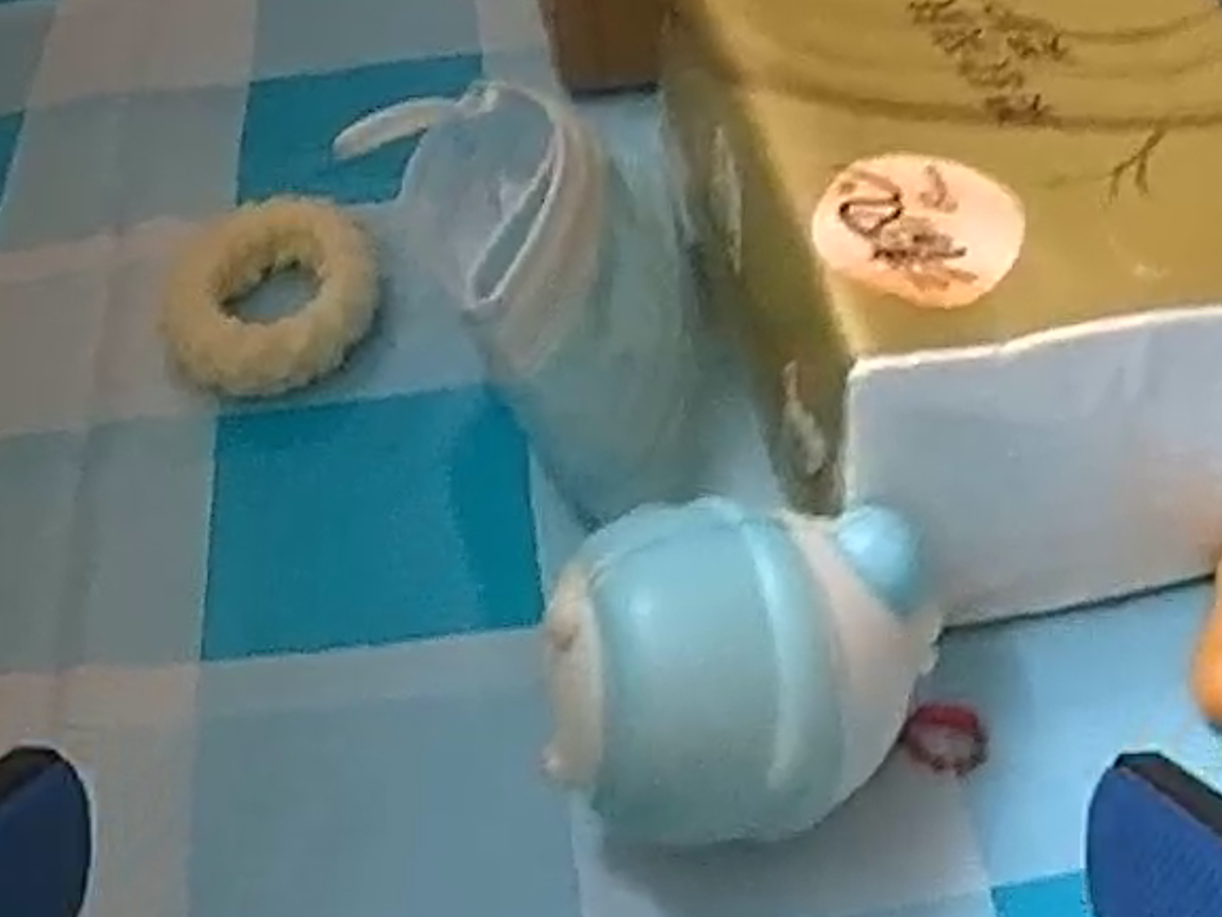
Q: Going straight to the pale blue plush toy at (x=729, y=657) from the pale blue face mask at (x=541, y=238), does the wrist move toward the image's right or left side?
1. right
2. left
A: 1. right
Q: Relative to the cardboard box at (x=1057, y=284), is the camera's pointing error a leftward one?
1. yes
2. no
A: 1. yes
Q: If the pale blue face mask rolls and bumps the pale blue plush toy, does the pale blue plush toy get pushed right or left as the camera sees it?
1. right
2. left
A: 1. right
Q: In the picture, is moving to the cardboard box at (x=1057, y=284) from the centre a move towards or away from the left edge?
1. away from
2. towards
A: 1. away from
